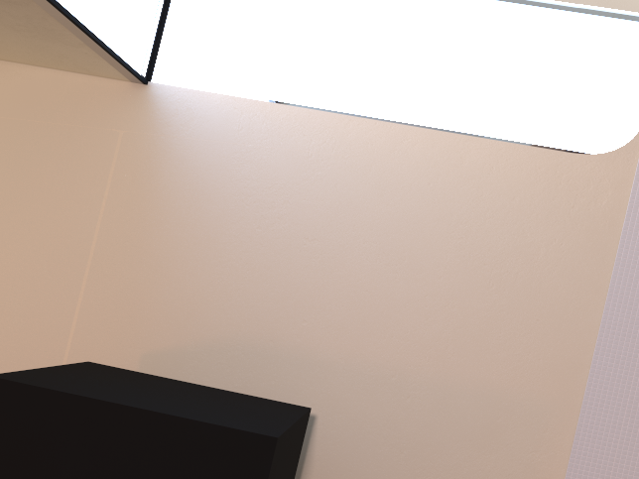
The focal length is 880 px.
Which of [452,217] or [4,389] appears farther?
[452,217]

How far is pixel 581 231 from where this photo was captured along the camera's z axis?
137 inches

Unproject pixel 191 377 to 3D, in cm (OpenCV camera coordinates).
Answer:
(-53, 57, 358)

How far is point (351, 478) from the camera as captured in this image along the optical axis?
11.4 feet

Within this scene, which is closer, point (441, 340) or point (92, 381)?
point (92, 381)

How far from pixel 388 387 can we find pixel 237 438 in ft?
3.87

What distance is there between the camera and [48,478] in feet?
8.13

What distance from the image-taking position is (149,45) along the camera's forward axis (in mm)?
3747

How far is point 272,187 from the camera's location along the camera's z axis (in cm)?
362

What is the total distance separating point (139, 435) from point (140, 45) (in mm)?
1863

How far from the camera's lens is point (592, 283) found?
3.44 meters

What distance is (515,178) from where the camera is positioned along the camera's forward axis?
11.6 ft

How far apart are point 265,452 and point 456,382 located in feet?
4.13

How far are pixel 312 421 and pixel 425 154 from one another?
1174 mm

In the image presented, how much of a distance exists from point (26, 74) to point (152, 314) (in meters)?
1.17

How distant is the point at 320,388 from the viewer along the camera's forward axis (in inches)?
139

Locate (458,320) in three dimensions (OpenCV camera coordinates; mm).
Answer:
(554, 324, 3484)

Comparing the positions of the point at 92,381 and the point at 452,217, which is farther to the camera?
the point at 452,217

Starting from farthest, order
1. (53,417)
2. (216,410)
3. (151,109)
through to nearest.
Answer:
(151,109), (216,410), (53,417)

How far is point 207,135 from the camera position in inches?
145

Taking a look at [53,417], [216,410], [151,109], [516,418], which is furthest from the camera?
[151,109]

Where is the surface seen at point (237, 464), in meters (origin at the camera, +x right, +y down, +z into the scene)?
(-0.23, 0.63, 2.42)

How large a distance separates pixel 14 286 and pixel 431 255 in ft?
5.72
